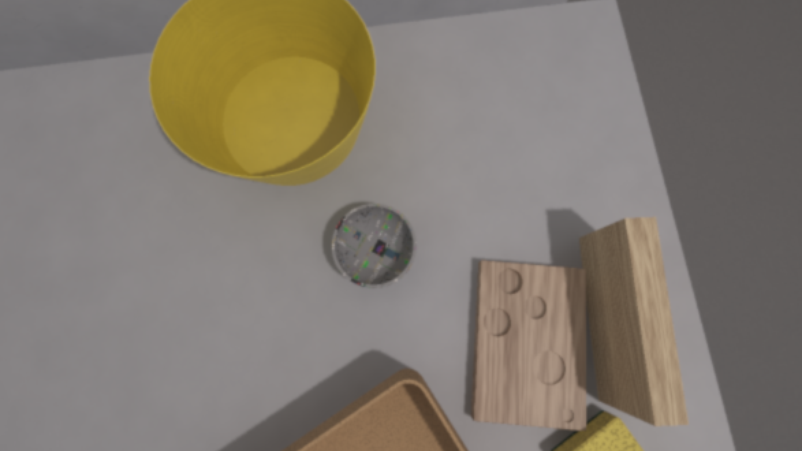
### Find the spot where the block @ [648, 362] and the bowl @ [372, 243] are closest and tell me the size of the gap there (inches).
7

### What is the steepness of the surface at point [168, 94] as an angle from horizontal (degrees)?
79

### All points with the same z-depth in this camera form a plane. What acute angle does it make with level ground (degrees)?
10

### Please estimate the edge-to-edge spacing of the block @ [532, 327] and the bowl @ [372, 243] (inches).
3

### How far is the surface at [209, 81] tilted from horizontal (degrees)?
78

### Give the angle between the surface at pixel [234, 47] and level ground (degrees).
78

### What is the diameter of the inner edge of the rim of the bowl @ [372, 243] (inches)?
3

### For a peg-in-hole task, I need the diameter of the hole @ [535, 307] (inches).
1

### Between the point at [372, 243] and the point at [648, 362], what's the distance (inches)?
12

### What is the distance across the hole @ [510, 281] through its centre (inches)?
1

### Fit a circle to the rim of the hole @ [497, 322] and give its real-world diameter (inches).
1

